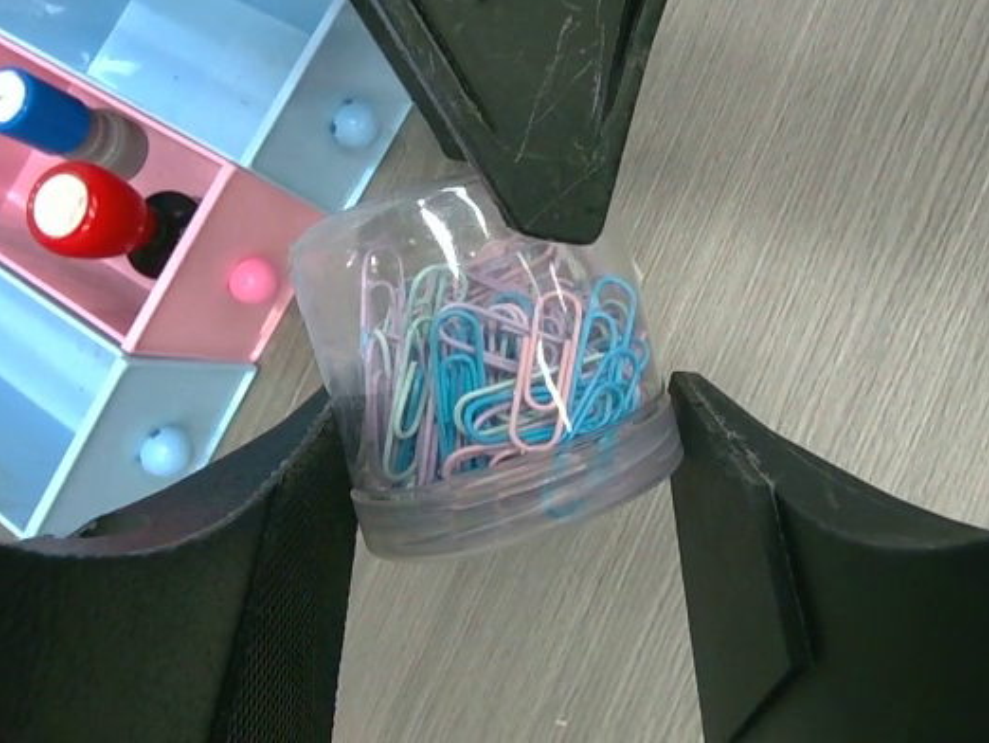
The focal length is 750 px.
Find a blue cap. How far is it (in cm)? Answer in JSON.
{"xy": [19, 107], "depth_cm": 29.0}
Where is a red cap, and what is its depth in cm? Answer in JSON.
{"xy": [86, 213], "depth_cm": 26.2}
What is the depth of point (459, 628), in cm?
28.8
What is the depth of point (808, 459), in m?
0.098
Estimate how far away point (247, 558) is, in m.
0.074
